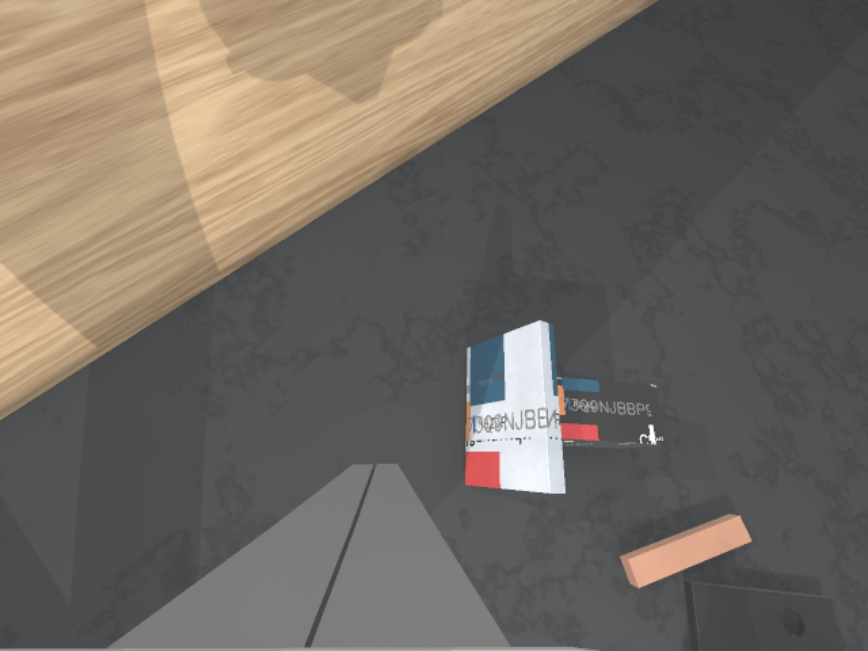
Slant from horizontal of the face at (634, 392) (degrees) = 0
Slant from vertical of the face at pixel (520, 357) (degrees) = 25
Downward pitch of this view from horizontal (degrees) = 68
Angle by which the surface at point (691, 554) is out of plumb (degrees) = 90
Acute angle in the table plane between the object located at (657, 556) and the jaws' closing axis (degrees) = 15
